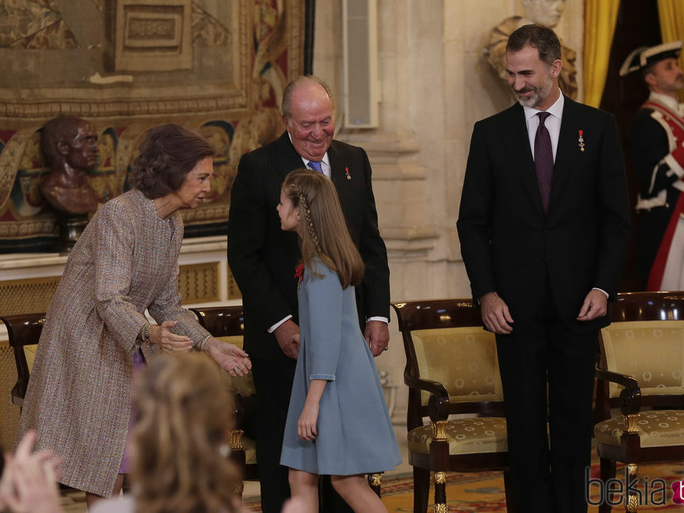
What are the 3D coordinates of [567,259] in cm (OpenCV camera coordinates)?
(84, 1, 819)

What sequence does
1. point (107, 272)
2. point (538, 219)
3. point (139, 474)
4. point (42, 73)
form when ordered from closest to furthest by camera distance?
1. point (139, 474)
2. point (107, 272)
3. point (538, 219)
4. point (42, 73)

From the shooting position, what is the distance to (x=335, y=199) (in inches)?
282

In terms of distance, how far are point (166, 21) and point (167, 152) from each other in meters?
5.37

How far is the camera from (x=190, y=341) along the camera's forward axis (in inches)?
271

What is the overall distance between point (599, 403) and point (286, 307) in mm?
2211

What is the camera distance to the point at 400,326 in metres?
9.35

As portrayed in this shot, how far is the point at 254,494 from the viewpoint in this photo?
36.1 feet

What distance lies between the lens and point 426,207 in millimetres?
13420

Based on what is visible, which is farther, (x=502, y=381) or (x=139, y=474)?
(x=502, y=381)

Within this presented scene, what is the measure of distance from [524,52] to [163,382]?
437cm

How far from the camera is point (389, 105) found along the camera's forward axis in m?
13.3

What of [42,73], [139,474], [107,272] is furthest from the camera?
[42,73]

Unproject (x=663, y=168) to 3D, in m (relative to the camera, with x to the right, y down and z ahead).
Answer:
(2.05, -0.56, 14.02)

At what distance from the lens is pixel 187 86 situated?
41.5 feet

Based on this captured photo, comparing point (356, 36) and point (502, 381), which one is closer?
point (502, 381)

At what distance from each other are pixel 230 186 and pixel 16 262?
2193mm

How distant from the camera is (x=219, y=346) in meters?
7.41

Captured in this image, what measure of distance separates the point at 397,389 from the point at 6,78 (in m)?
3.36

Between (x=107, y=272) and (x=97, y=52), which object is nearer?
(x=107, y=272)

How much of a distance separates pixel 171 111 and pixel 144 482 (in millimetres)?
8761

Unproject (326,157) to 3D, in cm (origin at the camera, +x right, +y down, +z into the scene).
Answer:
(-6, -36, 805)

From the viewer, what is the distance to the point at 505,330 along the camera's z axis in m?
8.22
